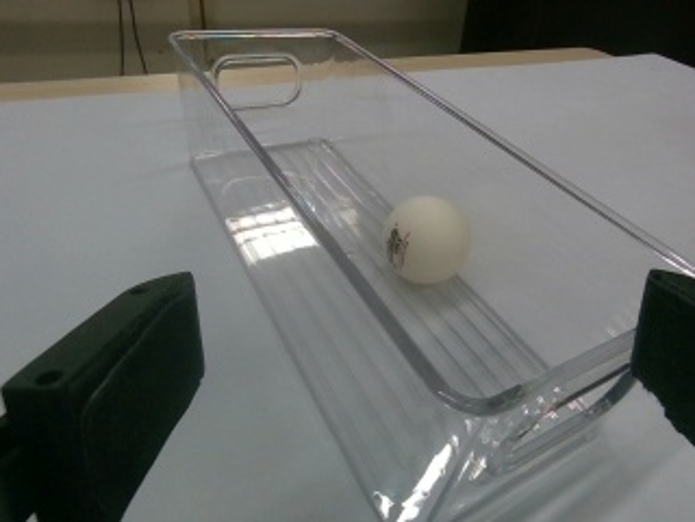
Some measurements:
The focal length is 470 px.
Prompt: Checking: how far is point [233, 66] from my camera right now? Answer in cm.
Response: 27.7 centimeters

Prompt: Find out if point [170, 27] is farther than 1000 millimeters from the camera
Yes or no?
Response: yes

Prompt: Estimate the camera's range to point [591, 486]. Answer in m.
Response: 0.155 meters

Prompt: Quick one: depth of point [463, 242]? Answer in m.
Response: 0.206 meters

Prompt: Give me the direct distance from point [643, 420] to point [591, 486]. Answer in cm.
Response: 4.2 centimeters

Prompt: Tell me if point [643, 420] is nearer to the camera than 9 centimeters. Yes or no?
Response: no

